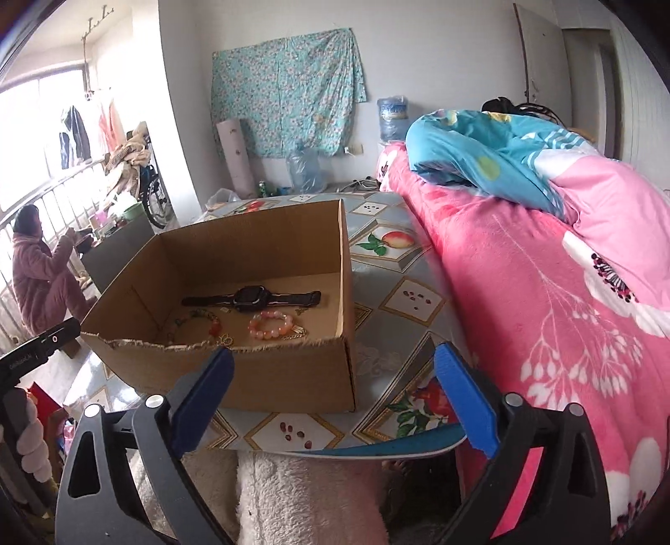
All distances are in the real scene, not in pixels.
**Question:** So how far is the spot at 502,230 from the spot at 394,211?
**Answer:** About 230 millimetres.

**Question:** For this photo, is the pink floral blanket at 545,319 or the spot at 349,162 closer to the camera?
**Answer:** The pink floral blanket at 545,319.

**Question:** Depth order question: does the spot at 243,194 come after the spot at 340,433 going away from the camera? Return a boolean.
**Answer:** True

